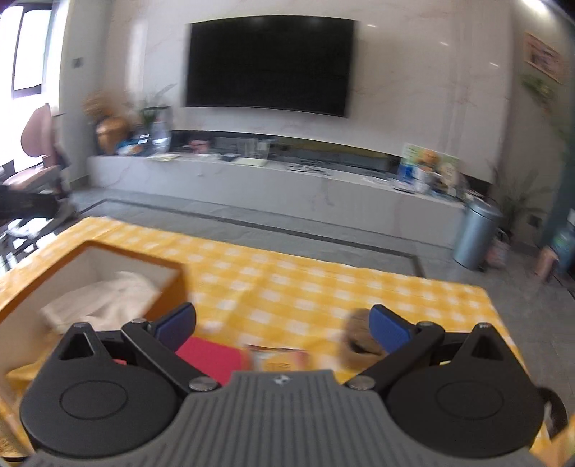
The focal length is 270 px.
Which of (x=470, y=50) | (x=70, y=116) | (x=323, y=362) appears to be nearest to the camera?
(x=323, y=362)

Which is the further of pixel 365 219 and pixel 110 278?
pixel 365 219

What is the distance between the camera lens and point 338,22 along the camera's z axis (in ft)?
3.94

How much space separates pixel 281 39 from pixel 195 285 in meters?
1.61

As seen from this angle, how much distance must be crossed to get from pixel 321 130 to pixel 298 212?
0.57 m

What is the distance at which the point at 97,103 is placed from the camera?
1.63 metres

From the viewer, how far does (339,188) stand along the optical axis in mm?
1574

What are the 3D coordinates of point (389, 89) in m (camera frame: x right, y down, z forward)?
(0.677, -0.978, 1.422)

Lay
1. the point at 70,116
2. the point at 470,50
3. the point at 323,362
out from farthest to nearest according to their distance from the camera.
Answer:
1. the point at 70,116
2. the point at 470,50
3. the point at 323,362

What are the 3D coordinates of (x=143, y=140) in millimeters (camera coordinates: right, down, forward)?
(-1100, -791, 1784)

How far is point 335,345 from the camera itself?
0.38 metres

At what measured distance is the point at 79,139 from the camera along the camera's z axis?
1.80 metres

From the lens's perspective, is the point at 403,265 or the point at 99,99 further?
the point at 99,99

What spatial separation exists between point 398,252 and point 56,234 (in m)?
2.11

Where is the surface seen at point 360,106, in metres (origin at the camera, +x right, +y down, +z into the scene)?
(0.491, -0.871, 1.526)

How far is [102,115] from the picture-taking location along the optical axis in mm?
1761

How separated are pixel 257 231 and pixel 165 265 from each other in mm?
1198

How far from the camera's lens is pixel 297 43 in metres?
1.33

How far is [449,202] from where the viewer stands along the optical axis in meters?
1.47

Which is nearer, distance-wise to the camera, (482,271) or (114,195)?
(482,271)

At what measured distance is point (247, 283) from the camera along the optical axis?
0.48 m

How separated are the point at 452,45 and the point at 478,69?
0.24 metres

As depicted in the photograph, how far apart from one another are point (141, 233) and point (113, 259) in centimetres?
27.5
